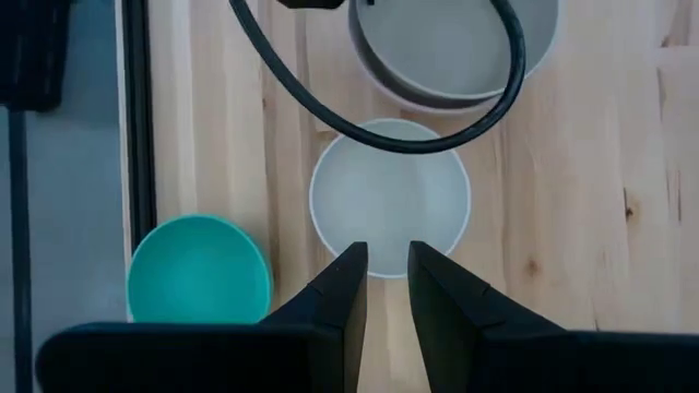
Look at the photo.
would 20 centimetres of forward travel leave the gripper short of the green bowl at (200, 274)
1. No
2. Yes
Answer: 2. Yes
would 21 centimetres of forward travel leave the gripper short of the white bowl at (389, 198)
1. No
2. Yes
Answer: 2. Yes
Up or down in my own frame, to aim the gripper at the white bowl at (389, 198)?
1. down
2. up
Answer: 1. down
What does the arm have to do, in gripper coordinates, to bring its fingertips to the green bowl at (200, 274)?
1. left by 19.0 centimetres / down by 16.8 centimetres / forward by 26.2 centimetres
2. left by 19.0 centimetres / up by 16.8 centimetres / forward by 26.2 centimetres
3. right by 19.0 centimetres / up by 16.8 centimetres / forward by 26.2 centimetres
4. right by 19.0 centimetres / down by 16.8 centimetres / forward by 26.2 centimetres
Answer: 1. left by 19.0 centimetres / down by 16.8 centimetres / forward by 26.2 centimetres
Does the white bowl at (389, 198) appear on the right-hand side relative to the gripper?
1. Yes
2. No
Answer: 1. Yes
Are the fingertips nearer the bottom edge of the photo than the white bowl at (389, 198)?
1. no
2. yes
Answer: 2. yes
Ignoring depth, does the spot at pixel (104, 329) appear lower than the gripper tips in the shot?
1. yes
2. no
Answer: 1. yes
